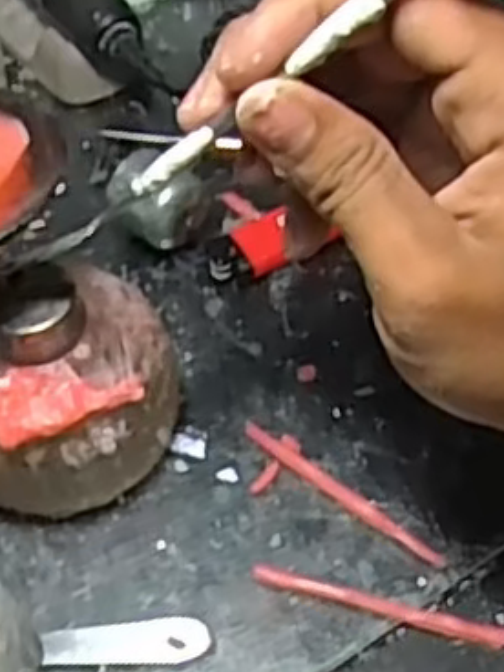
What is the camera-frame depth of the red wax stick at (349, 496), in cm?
36.8
